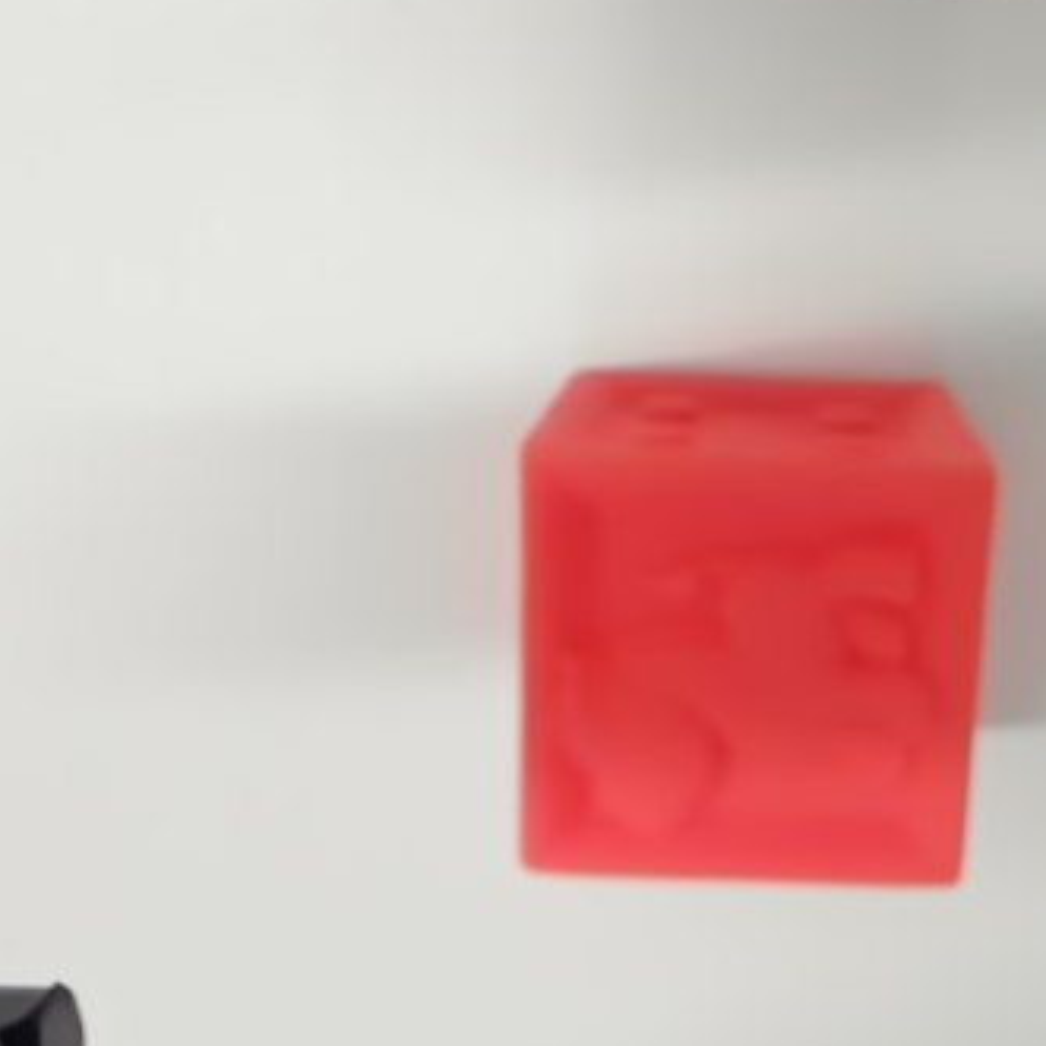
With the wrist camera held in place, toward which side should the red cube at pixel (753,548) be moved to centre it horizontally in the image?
left
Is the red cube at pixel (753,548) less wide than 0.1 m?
yes
